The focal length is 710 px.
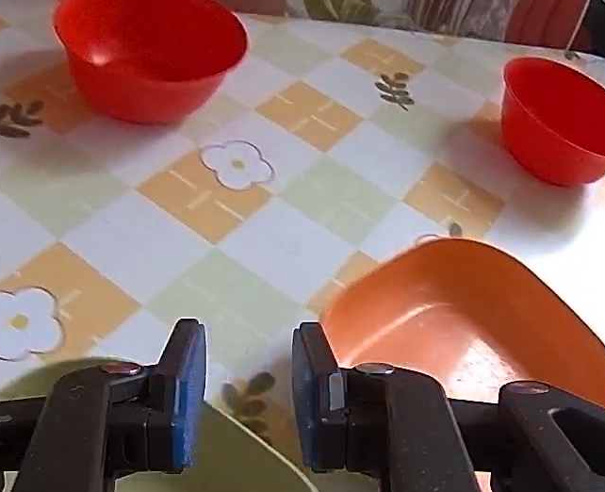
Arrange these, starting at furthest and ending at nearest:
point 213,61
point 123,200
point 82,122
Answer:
1. point 213,61
2. point 82,122
3. point 123,200

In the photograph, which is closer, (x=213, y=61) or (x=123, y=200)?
(x=123, y=200)

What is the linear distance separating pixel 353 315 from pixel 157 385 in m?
0.229

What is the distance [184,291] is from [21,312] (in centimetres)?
8.1

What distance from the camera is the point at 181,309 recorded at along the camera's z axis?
33.5 centimetres

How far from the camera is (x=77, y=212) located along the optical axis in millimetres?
355

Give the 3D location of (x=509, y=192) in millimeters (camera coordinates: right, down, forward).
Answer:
(144, -35, 474)

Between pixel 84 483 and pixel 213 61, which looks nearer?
pixel 84 483

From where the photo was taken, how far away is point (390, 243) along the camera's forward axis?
408mm

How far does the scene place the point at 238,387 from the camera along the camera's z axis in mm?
317

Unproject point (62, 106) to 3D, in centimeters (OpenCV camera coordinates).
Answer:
(-14.5, -8.4, 40.4)

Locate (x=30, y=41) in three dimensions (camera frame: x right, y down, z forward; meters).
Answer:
(-0.184, -0.136, 0.438)

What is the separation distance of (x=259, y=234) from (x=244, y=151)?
6.7cm

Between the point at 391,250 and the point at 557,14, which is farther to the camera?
the point at 557,14

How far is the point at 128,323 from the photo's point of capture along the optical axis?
0.322m

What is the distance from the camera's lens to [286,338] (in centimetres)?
34.3

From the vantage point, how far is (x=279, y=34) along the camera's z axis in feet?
1.745

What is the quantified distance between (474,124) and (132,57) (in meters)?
0.256

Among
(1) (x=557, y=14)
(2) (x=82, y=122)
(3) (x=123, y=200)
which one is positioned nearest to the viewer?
(3) (x=123, y=200)

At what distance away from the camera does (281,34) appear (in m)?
0.533

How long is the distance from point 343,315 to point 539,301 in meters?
0.114

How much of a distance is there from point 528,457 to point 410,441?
15 millimetres

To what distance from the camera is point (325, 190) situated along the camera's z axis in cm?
42.2
